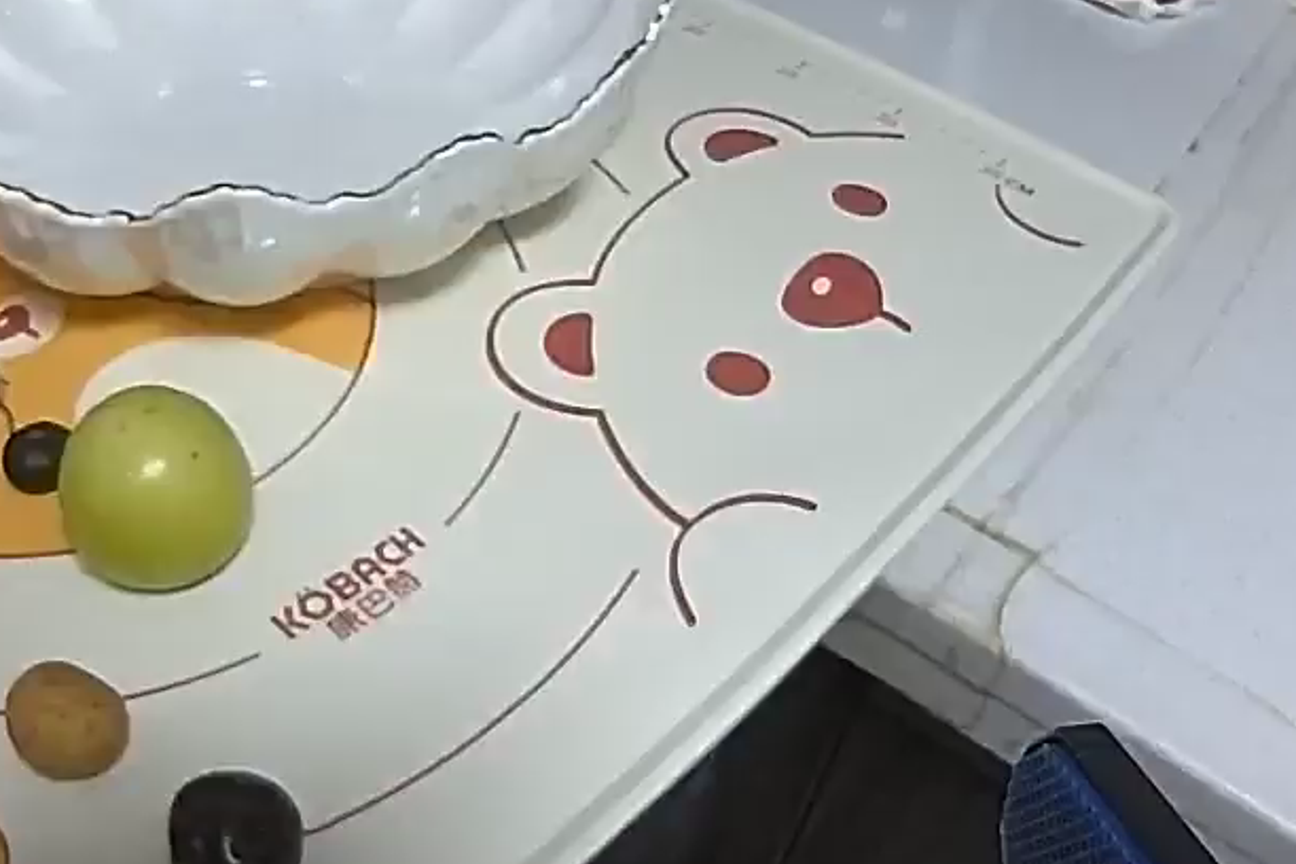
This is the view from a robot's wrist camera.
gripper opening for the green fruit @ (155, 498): 4.7 cm
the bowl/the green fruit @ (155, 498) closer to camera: the green fruit
